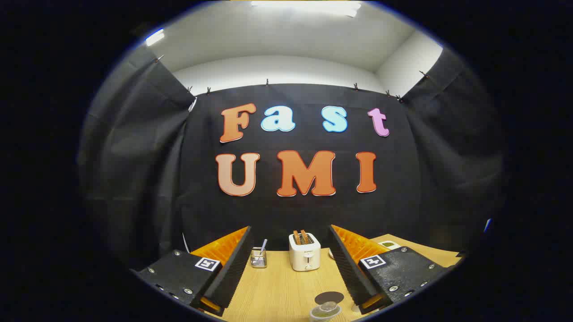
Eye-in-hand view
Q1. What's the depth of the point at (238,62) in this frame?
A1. Somewhere near 116.0 cm.

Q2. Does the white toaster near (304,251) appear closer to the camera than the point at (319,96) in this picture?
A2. Yes.

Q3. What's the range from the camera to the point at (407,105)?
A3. About 97.4 cm from the camera.

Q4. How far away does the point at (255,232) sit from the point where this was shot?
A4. Approximately 75.9 cm.

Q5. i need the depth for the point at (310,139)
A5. 88.6 cm from the camera.

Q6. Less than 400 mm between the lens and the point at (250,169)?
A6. No.

